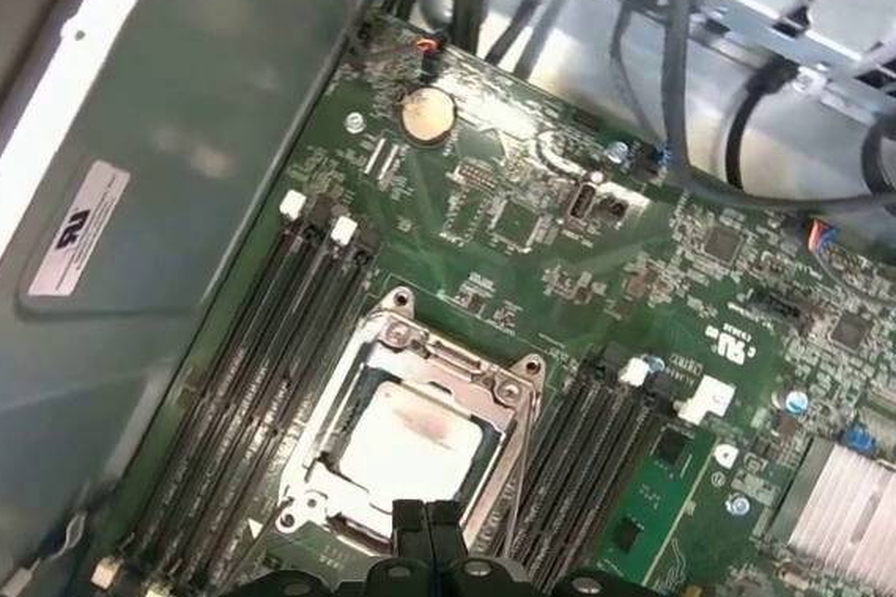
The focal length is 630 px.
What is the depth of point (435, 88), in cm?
23.4
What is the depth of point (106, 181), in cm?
12.9
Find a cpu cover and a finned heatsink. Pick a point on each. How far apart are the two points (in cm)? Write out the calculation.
Cpu cover: at (443, 359), depth ~ 23.1 cm
Finned heatsink: at (836, 493), depth ~ 22.5 cm
Difference across the image ~ 15.1 cm
Depth difference = 23.1 - 22.5 = 0.6 cm
Total distance = sqrt(difference across the image**2 + depth difference**2) = sqrt(15.1**2 + 0.6**2) = 15.1 cm
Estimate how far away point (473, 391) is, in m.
0.229
